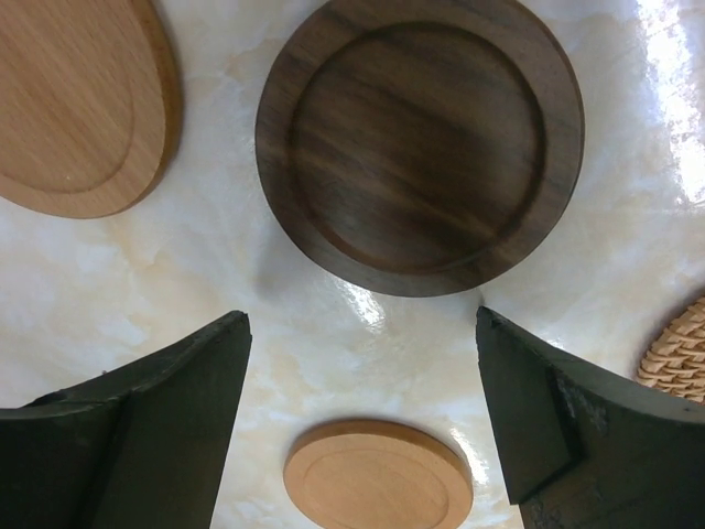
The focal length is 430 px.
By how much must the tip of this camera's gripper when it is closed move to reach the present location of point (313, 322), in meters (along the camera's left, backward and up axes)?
(0.018, -0.013, -0.002)

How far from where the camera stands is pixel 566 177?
0.115m

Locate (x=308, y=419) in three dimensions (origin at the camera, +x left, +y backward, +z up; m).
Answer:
(0.022, -0.192, -0.069)

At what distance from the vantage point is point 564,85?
0.104 m

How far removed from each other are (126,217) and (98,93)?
43 mm

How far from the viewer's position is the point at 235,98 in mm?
123

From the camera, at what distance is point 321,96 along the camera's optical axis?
0.115 metres

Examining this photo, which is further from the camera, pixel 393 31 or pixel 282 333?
pixel 282 333

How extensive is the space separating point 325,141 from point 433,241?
0.044 metres

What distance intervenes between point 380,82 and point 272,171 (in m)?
0.040

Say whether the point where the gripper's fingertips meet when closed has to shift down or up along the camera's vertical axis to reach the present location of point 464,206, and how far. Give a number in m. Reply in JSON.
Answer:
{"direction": "up", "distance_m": 0.036}

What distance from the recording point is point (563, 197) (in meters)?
0.117

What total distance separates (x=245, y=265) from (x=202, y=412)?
0.059m

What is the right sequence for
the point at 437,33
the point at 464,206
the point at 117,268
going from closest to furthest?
1. the point at 437,33
2. the point at 464,206
3. the point at 117,268

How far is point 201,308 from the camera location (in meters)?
0.167

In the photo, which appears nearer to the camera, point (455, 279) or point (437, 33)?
point (437, 33)

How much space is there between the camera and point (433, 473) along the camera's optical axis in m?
0.188

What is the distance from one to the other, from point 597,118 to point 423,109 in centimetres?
4.6

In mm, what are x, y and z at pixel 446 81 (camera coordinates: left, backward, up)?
(-22, -109, 47)

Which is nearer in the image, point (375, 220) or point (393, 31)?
point (393, 31)

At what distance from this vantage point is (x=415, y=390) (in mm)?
173

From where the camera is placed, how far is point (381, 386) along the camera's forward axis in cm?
17.4

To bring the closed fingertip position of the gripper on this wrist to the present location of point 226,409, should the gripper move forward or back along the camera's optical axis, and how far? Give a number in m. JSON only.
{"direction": "back", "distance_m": 0.025}

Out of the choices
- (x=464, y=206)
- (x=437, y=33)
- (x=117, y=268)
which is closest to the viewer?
(x=437, y=33)

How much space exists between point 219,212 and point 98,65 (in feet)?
0.171

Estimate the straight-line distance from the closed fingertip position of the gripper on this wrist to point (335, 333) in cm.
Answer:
1.8

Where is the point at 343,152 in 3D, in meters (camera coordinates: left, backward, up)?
(0.004, -0.122, 0.032)
